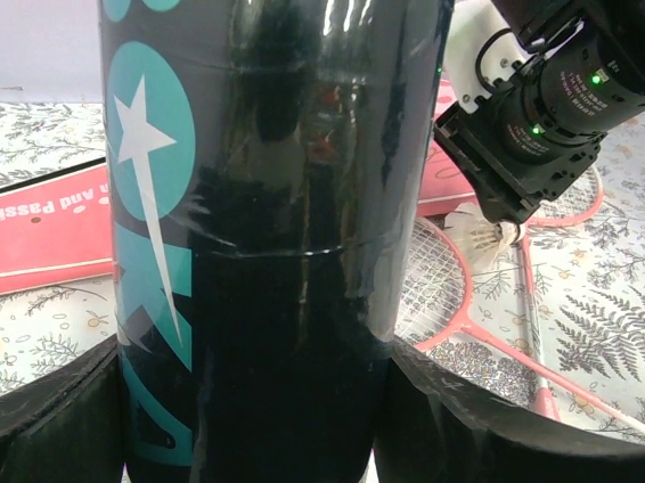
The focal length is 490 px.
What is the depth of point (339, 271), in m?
0.08
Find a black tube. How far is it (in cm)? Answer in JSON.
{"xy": [271, 93], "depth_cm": 7.1}
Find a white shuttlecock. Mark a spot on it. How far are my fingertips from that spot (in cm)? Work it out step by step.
Where the fingertips would meet: at (258, 340), depth ~ 14.9 cm
White shuttlecock: at (482, 239), depth ~ 45.0 cm
Ahead = object depth - fingertip depth = 45.0 - 14.9 = 30.1 cm
Right of the fingertips ~ 20.2 cm
Down from the fingertips ~ -5.5 cm
Distance = sqrt(ahead**2 + right**2 + down**2) = sqrt(30.1**2 + 20.2**2 + (-5.5)**2) = 36.7 cm
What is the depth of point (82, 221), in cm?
43.6
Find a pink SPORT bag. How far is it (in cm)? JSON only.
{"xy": [26, 236], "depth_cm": 42.1}
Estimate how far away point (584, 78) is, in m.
0.26
